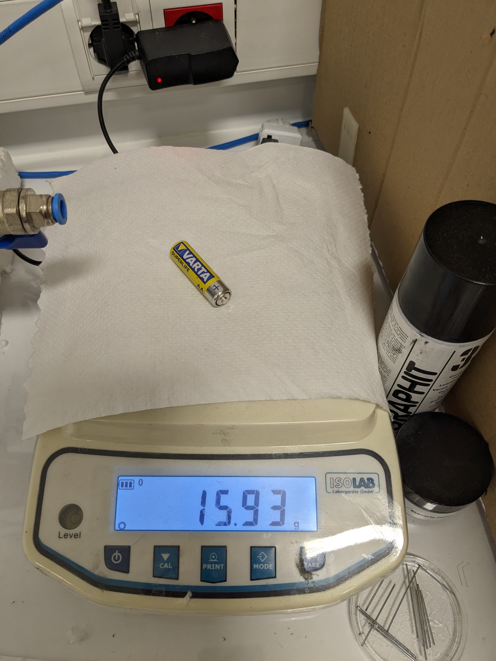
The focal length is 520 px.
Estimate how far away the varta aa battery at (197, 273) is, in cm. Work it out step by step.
Edges: (174, 244), (226, 303)
True size ≈ 4.8 cm
Size in the image = √((226 - 174)² + (303 - 244)²) = 79 px
Depth = focal length · true size / size in the image = 520 · 4.8 / 79 = 31.6 cm
